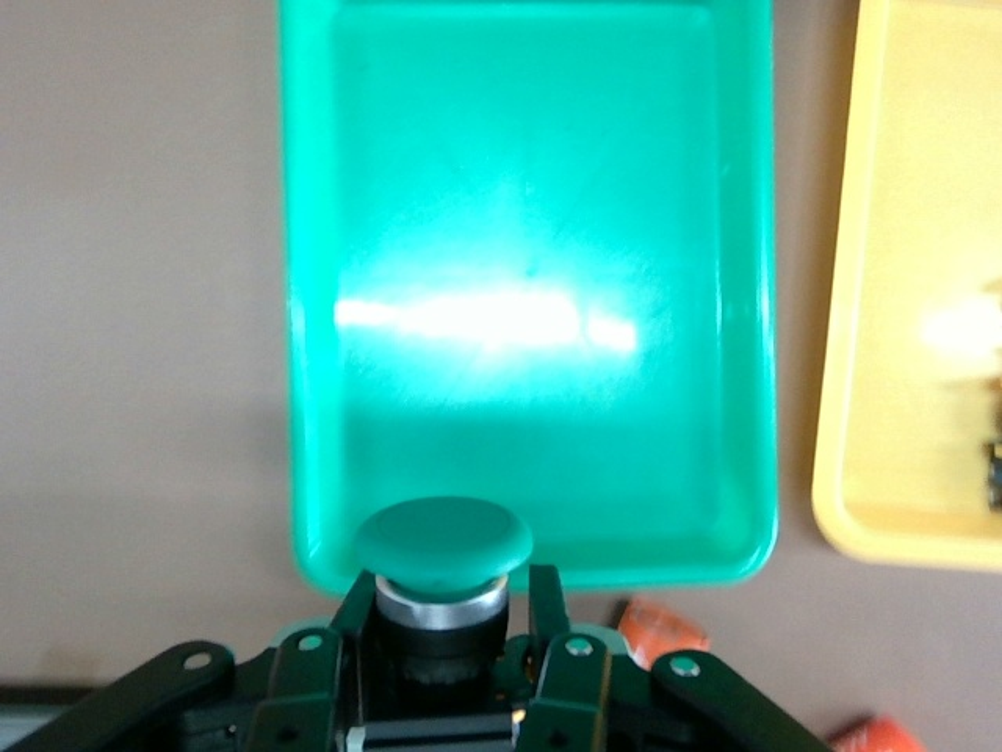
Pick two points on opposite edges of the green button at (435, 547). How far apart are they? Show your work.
Real span ~ 3.8 cm
Edges: (361, 562), (529, 529)
Apparent span = sqrt((529 - 361)**2 + (562 - 529)**2) = 171 px
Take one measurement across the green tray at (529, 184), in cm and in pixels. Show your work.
Real span ~ 25.0 cm
Edges: (288, 297), (771, 291)
Apparent span = sqrt((771 - 288)**2 + (297 - 291)**2) = 483 px
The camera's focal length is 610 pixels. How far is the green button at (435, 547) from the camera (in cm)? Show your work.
Distance from the camera = focal length * real span / apparent span = 610 * 3.8 / 171 = 13.6 cm
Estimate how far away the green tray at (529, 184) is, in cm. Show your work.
Distance from the camera = focal length * real span / apparent span = 610 * 25.0 / 483 = 31.6 cm
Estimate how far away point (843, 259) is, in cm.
31.4
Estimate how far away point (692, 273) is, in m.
0.34
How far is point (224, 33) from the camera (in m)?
0.32
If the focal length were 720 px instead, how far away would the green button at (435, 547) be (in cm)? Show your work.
Distance from the camera = focal length * real span / apparent span = 720 * 3.8 / 171 = 16.0 cm
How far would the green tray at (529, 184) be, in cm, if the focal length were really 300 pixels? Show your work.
Distance from the camera = focal length * real span / apparent span = 300 * 25.0 / 483 = 15.5 cm
